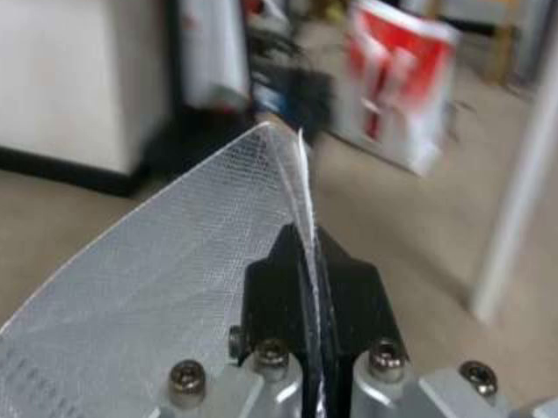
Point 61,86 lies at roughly 0.958 m from the camera.
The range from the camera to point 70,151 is 1.021 m.
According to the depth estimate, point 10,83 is 0.983 m from the camera.
